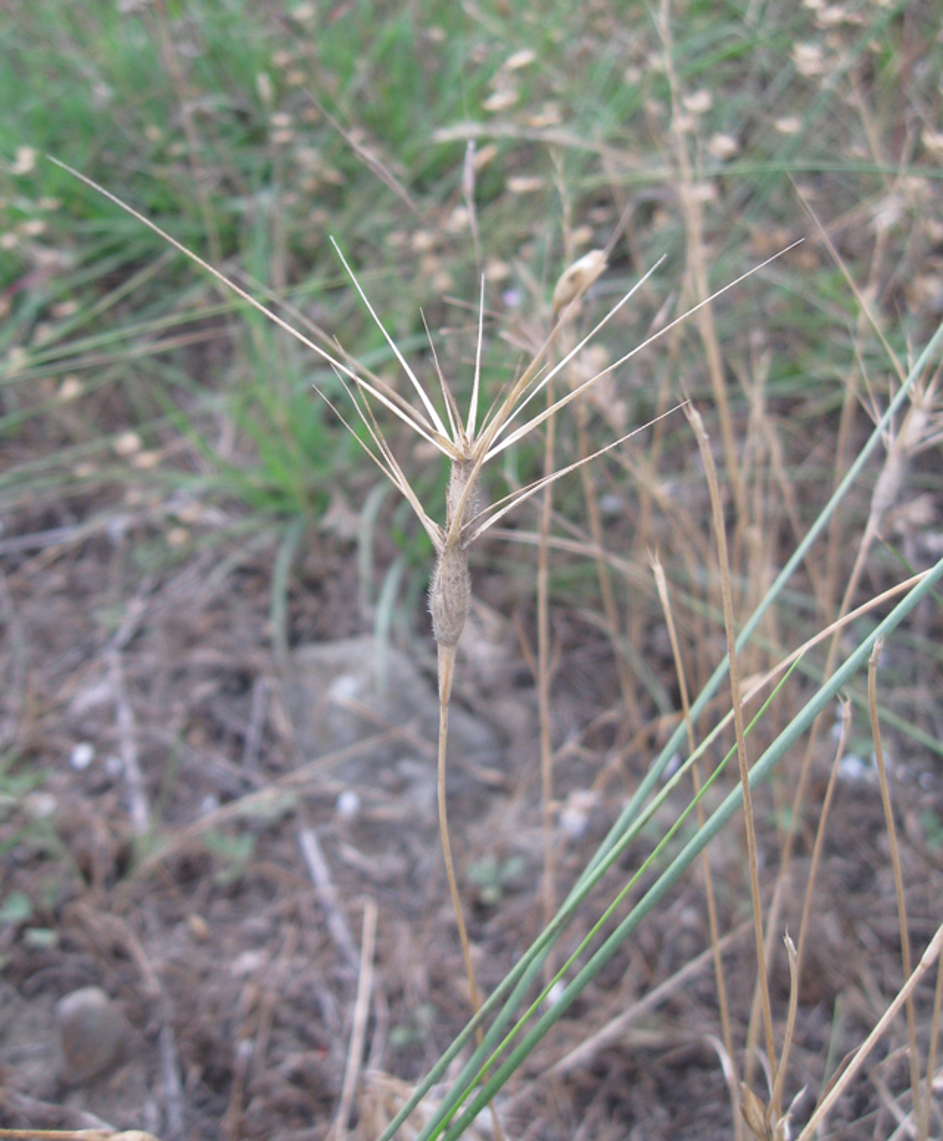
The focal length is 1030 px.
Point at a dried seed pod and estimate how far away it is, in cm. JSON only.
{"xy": [454, 557], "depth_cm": 11.0}
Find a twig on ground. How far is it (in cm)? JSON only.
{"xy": [641, 1007], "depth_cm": 19.7}
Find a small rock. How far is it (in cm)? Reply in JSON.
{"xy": [89, 1034], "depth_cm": 20.0}
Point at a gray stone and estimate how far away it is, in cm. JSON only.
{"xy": [374, 706], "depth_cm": 25.5}
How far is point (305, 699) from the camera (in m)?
0.261
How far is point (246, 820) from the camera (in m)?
0.241
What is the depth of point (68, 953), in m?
0.220
